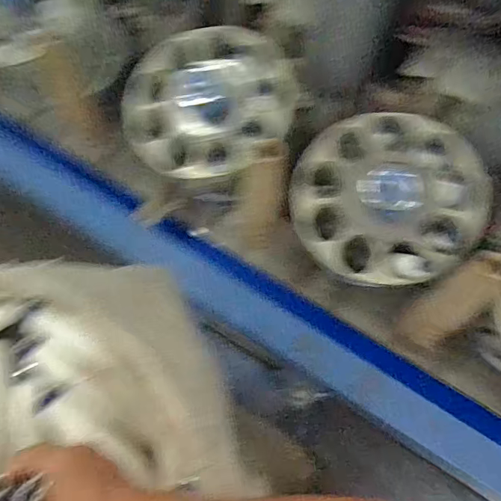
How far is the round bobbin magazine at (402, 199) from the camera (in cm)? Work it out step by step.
Opposite edges: (288, 198), (493, 198)
Actual span ≈ 29.2 cm
Span in pixels = 493 - 288 = 205 px
Focal length ≈ 430 px
Distance from the camera = focal length × actual span / span in pixels = 430 × 29.2 / 205 = 61.2 cm
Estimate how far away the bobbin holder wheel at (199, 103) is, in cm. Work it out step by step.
Opposite edges: (120, 103), (297, 103)
Actual span ≈ 27.8 cm
Span in pixels = 297 - 120 = 177 px
Distance from the camera = focal length × actual span / span in pixels = 430 × 27.8 / 177 = 67.5 cm
